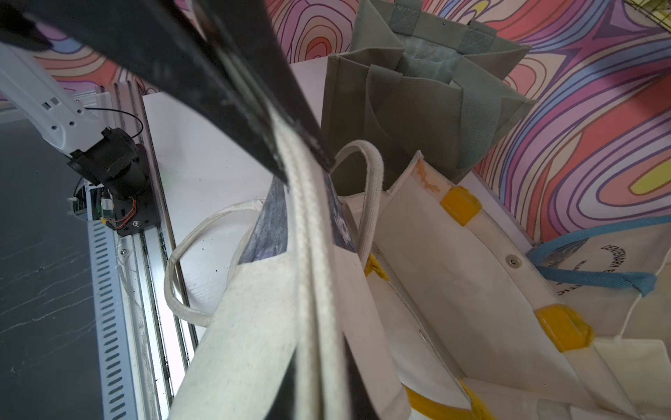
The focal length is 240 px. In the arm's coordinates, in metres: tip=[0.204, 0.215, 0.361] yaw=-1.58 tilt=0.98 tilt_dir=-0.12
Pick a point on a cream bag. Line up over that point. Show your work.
Cream bag: pixel (454, 273)
Where the gripper would land: (292, 349)
Gap right in the picture ~ 0.225 m
Gap up in the picture ~ 0.092 m
Picture right, in the arm's axes = (cos(yaw), sin(yaw)) = (cos(-1.58), sin(-1.58)) = (-0.009, -1.000)
Picture up, in the arm's axes = (-sin(yaw), cos(yaw)) = (1.000, -0.009)
Move = gap right * picture right + gap up * picture up = 0.225 * (-0.009, -1.000) + 0.092 * (1.000, -0.009) = (0.090, -0.226) m
Goal = tip + move = (0.204, 0.215) + (0.090, -0.226) = (0.294, -0.011) m
Distance to move = sqrt(0.090**2 + (-0.226)**2) = 0.243 m
Lined up before the move (within 0.02 m)? 0.243 >= 0.02, so no
